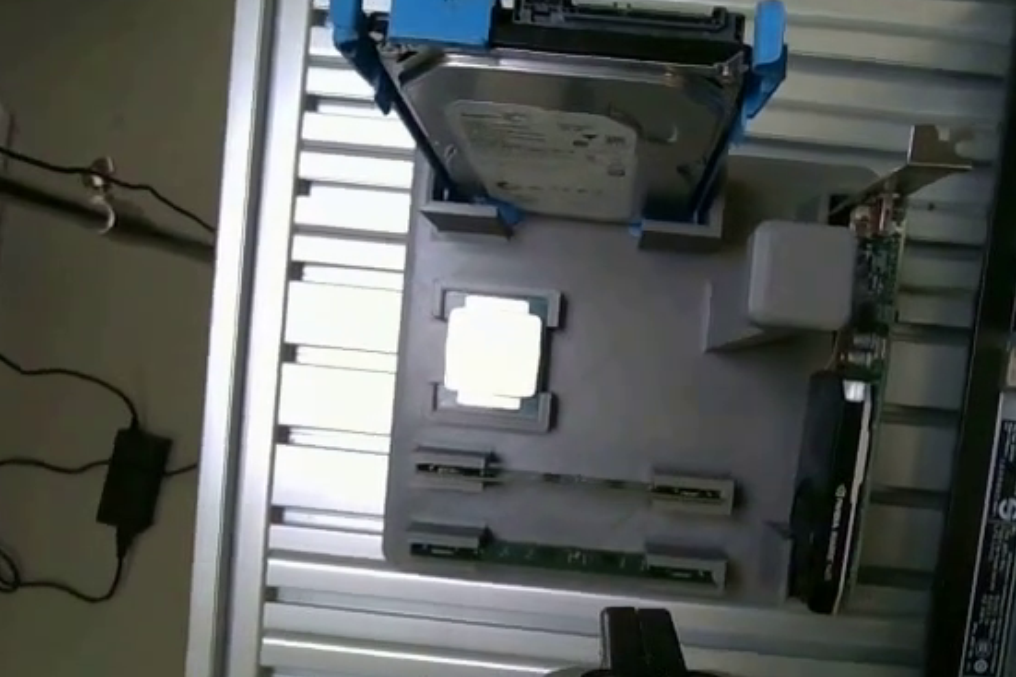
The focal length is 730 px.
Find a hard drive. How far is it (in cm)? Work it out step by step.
Location: (546, 106)
Opposite edges: (370, 80), (748, 117)
Size in the image = √((748 − 370)² + (117 − 80)²) = 380 px
Physical size ≈ 10.9 cm
Distance = focal length × physical size ÷ size in the image = 730 × 10.9 ÷ 380 = 20.9 cm
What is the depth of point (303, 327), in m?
0.352
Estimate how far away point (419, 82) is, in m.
0.205
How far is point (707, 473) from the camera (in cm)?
33.9
